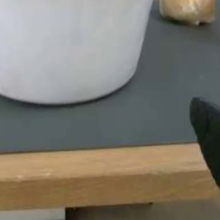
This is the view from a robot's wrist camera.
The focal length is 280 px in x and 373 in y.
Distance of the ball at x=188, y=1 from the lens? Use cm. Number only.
44.3

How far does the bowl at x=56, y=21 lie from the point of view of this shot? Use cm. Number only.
21.1

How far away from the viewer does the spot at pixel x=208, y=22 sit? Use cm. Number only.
46.6

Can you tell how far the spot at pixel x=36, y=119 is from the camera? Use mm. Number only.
237

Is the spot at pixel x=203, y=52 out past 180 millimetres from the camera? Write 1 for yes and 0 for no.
1

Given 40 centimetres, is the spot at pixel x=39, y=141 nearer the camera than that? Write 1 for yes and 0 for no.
1

